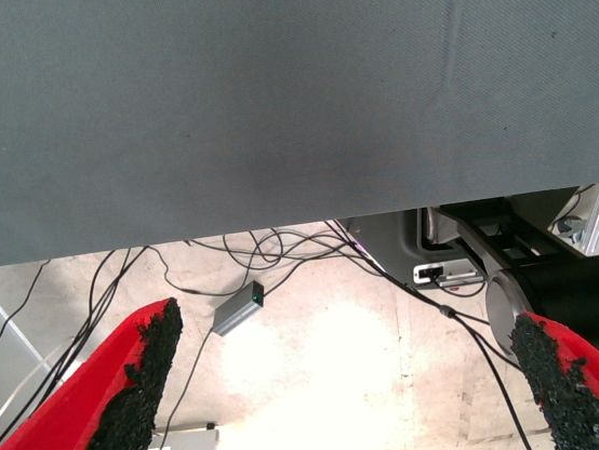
**Question:** Judging from the image, how far is the floor at <323, 368> from pixel <227, 418> in cm? No need to be exact. Just the number.
**Answer:** 58

**Question:** Judging from the image, how far is pixel <520, 55> from pixel <289, 155> in cm? No need to be exact. Just the number.
**Answer:** 12

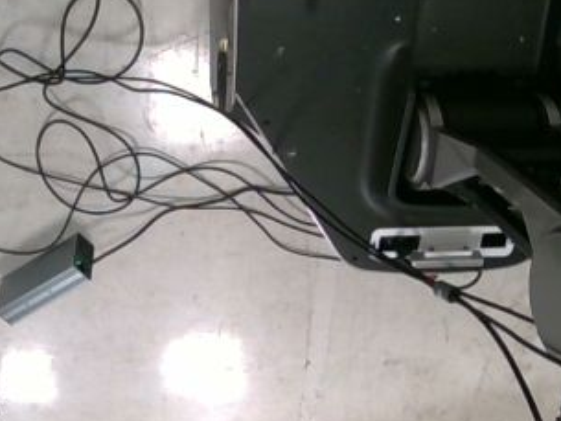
**Question:** Judging from the image, how far is the small grey box at <43, 284> from pixel <15, 267> in cm? No need to be exact. Just the number.
**Answer:** 14

**Question:** Judging from the image, how far is pixel <146, 61> from pixel <444, 10> in cm? No need to be exact. Just the number.
**Answer:** 52

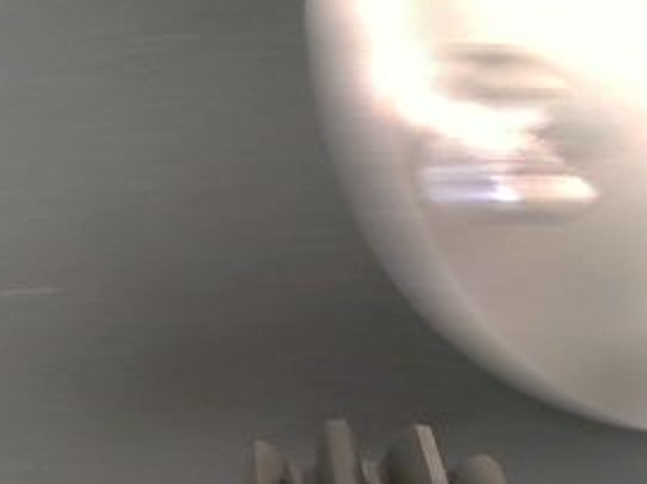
**Question:** Judging from the image, how far is pixel <68, 449> from pixel <299, 211> in cm? No need to be exact. Just the number.
**Answer:** 6

**Question:** Judging from the image, how far is pixel <278, 91> from pixel <557, 22> in cm? No need to be exact. Just the number.
**Answer:** 4

